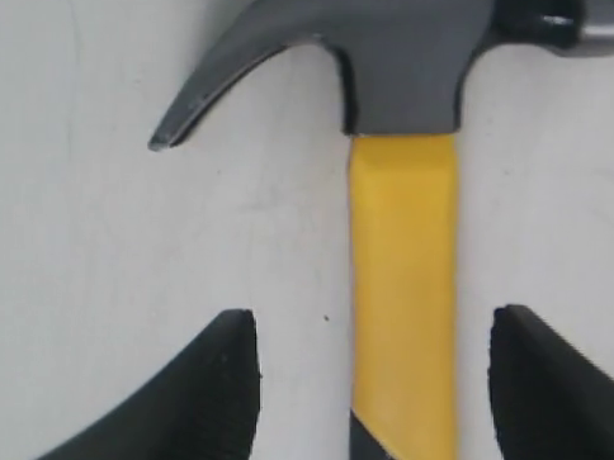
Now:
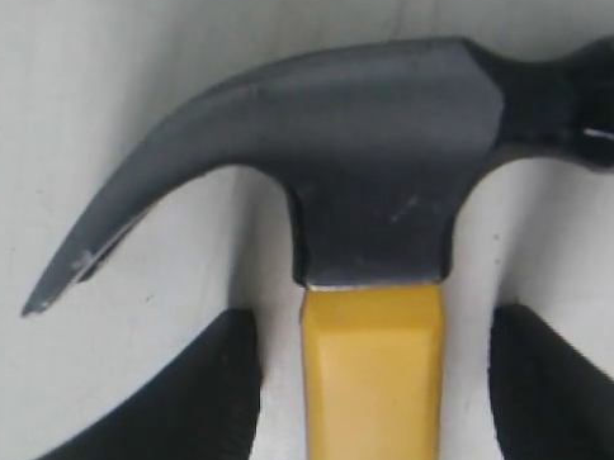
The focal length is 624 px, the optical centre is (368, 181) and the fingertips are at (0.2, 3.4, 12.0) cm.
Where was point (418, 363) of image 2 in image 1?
[439, 194]
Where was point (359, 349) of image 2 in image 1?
[395, 183]
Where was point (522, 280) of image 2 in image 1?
[510, 155]
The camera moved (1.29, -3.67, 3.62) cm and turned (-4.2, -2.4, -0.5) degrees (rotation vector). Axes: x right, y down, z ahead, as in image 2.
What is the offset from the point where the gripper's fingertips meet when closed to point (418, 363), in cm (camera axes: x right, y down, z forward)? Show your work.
In image 1: (439, 194)
Lens distortion: small
Corrected for the turn = (439, 194) rotated by (4.2, 2.4, 0.5) degrees = (466, 149)
Parallax in y = 149 - 363 = -214 px
Pixels from centre = 149 - 181 = -32 px
Depth = (focal length · move down - pixels from centre · move ahead) / parallax = (624 · (-3.67) - (-32) · 3.62) / (-214) = (-2290.08 - (-115.84)) / (-214) = -2174.24 / (-214) = 10.2 cm
Right of the camera = (x - centre x) · depth / focal length = (418 - 368) · 10.2 / 624 = 0.8 cm
Down from the camera = (y - centre y) · depth / focal length = (363 - 181) · 10.2 / 624 = 3.0 cm
From the fingertips = (right, down, depth) - fingertips = (0.8, 3.0, 10.2) - (0.2, 3.4, 12.0) = (0.6, -0.4, -1.8) cm
Between the fingers? maybe
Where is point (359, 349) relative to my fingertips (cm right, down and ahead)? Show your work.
In image 1: (395, 183)
Lens distortion: small
Corrected for the turn = (395, 183) rotated by (4.2, 2.4, 0.5) degrees = (422, 137)
Parallax in y = 137 - 349 = -212 px
Pixels from centre = 137 - 181 = -44 px
Depth = (focal length · move down - pixels from centre · move ahead) / parallax = (624 · (-3.67) - (-44) · 3.62) / (-212) = (-2290.08 - (-159.28)) / (-212) = -2130.8 / (-212) = 10.1 cm
Right of the camera = (x - centre x) · depth / focal length = (359 - 368) · 10.1 / 624 = -0.1 cm
Down from the camera = (y - centre y) · depth / focal length = (349 - 181) · 10.1 / 624 = 2.7 cm
From the fingertips = (right, down, depth) - fingertips = (-0.1, 2.7, 10.1) - (0.2, 3.4, 12.0) = (-0.3, -0.7, -1.9) cm
Between the fingers? maybe
